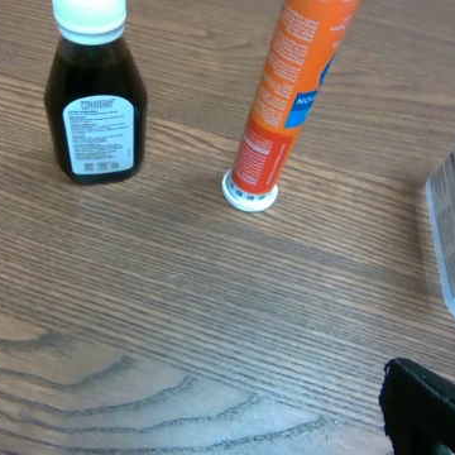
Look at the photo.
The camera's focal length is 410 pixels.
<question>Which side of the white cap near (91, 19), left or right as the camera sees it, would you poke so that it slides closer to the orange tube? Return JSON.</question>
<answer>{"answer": "left"}</answer>
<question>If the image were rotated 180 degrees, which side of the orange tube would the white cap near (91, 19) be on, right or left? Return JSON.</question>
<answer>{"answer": "right"}</answer>
